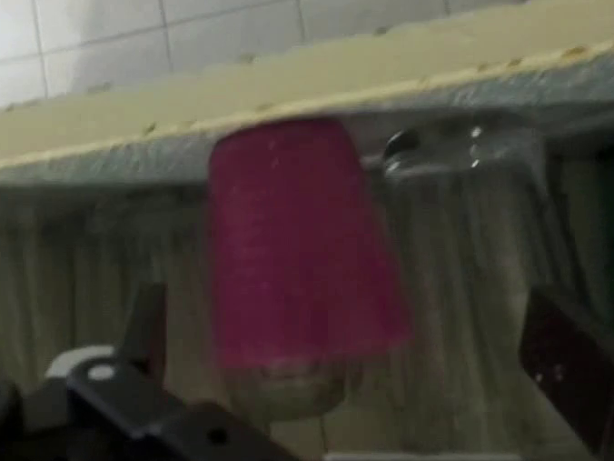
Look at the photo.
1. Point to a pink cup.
(302, 239)
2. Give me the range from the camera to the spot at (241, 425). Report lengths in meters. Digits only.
0.094
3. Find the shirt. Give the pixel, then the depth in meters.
Not in this picture
